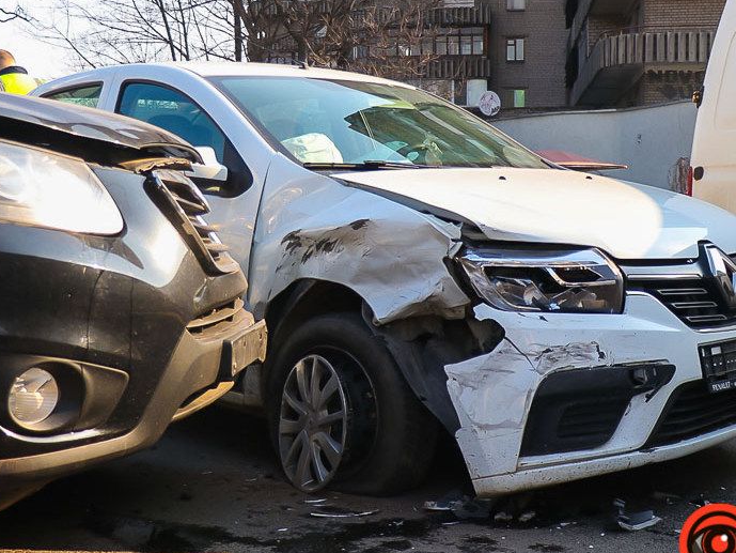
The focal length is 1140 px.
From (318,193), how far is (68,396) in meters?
1.74

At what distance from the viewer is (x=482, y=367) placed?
3.65m

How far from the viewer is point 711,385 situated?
388cm

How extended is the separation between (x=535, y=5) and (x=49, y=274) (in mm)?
53096

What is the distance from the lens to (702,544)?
358 cm

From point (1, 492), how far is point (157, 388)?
503mm

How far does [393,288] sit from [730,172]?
13.4ft

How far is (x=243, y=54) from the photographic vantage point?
2364 centimetres

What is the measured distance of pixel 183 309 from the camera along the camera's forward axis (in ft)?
9.81

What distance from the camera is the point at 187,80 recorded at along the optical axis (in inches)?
193

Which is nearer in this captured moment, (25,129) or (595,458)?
(25,129)

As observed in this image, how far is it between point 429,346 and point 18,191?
161 centimetres

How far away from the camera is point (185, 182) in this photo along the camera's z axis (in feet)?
11.1

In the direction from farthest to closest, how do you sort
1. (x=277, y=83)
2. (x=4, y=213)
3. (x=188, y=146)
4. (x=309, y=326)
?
(x=277, y=83) > (x=309, y=326) > (x=188, y=146) > (x=4, y=213)

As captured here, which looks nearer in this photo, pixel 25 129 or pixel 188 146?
pixel 25 129

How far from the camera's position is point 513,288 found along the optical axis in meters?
3.68

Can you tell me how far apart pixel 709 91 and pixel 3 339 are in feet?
19.5

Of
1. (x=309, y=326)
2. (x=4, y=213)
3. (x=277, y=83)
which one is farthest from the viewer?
(x=277, y=83)

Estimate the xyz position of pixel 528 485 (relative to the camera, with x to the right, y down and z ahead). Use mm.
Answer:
(501, 656, 3644)

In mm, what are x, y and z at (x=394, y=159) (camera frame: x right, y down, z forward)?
(106, -472, 4674)

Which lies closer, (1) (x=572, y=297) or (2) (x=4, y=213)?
(2) (x=4, y=213)

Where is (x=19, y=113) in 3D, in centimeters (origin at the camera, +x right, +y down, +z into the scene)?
(-87, -41, 280)

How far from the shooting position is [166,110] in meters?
4.95
